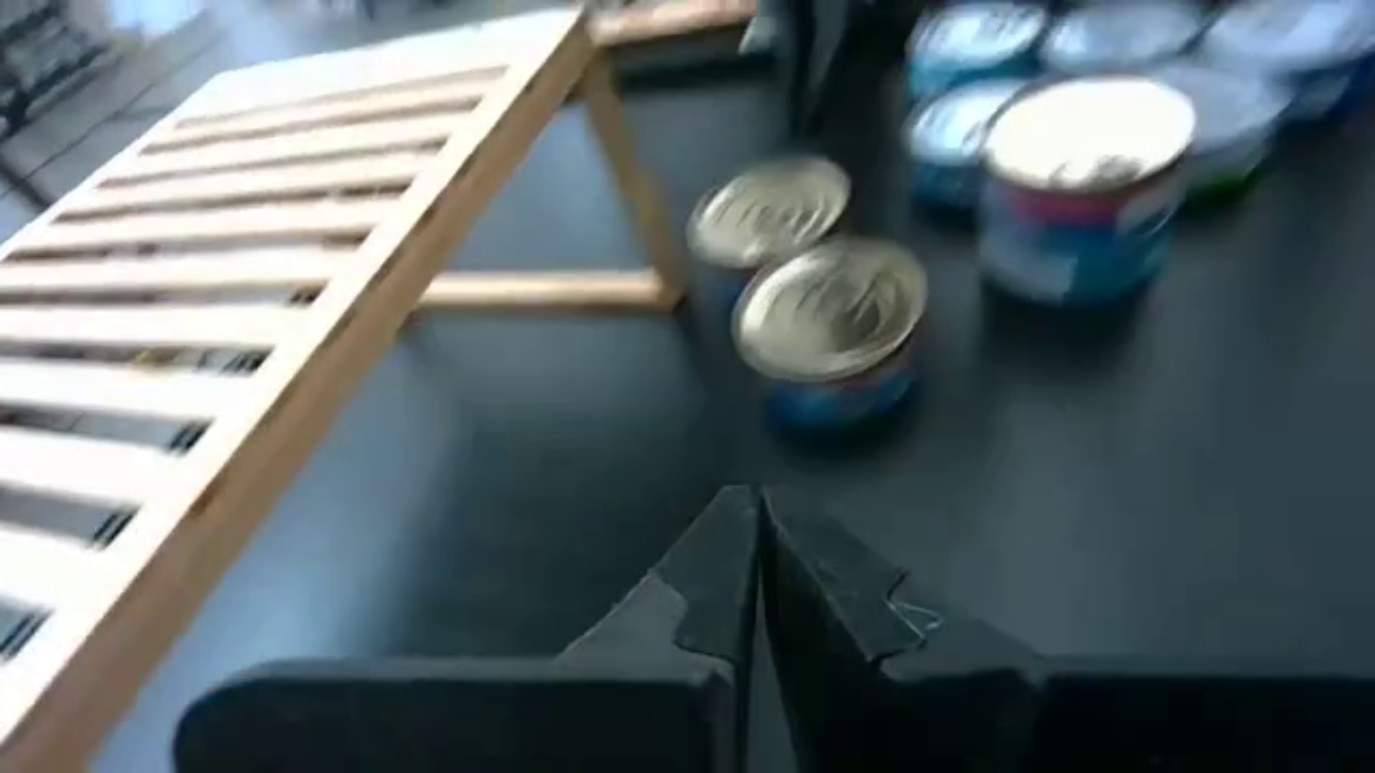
(1) If the camera pans right, will the silver-lidded can @ <1113, 35> drift toward the middle of the frame?
Solution: Yes
(2) If the left and right halves of the photo were swapped, would the blue-labelled can @ <1086, 142> end up in the right half?
Solution: No
